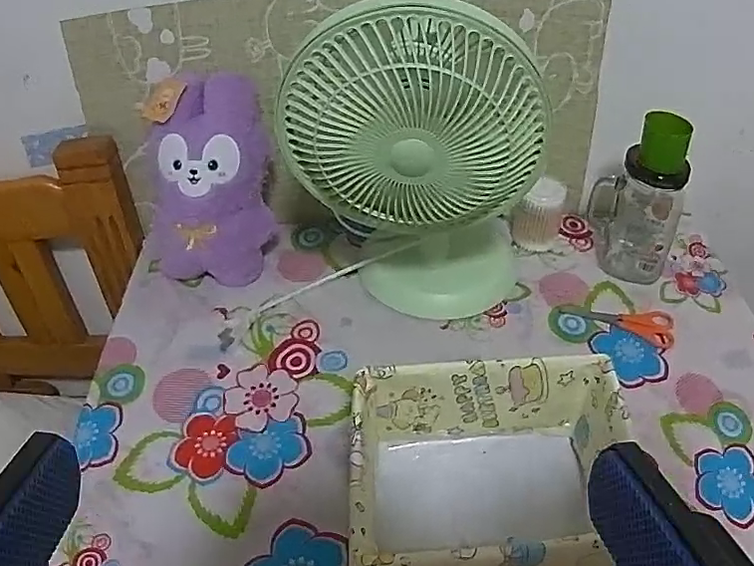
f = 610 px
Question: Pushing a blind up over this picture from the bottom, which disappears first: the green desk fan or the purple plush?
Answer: the purple plush

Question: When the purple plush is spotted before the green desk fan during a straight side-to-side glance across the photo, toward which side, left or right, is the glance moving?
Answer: right

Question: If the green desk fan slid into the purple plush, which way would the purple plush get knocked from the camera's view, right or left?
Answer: left

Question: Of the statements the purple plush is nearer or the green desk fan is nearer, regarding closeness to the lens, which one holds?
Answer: the green desk fan is nearer

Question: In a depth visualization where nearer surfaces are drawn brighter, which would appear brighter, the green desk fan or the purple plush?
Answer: the green desk fan

